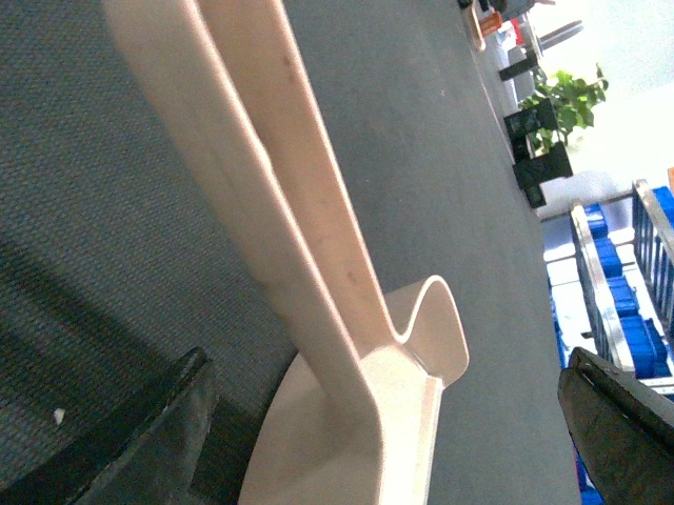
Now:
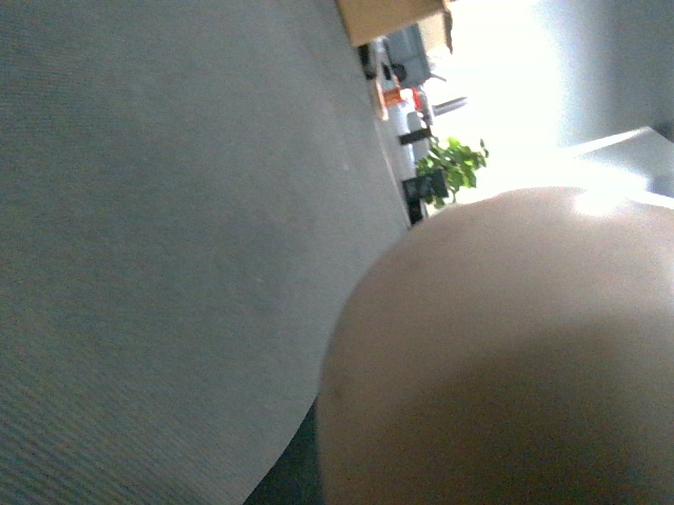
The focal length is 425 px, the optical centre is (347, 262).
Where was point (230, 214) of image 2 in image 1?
[336, 117]
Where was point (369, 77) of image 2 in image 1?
[463, 5]
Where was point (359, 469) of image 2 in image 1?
moved
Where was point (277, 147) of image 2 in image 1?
[374, 66]
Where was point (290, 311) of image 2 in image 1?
[395, 214]
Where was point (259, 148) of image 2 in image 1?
[357, 64]
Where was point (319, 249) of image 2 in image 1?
[420, 166]
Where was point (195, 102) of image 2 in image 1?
[298, 15]
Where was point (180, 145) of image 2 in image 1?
hidden
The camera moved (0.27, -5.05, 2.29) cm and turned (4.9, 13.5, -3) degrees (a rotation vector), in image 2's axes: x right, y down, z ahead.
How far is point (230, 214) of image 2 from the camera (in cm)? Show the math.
In image 1: (336, 117)
Lens distortion: small
Without the rotation = (336, 117) rotated by (-4.9, -13.5, 3) degrees = (242, 150)
Shift in y = 150 − 214 = -64 px
Pixels from centre = 150 − 262 = -112 px
Depth = (focal length × move down − pixels from centre × move ahead) / shift = (425 × (-5.05) − (-112) × 2.29) / (-64) = (-2146.25 − (-256.48)) / (-64) = -1889.77 / (-64) = 29.5 cm
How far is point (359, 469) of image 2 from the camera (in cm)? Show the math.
In image 1: it moved, so can't triangulate
Depth ≈ 6.8 cm
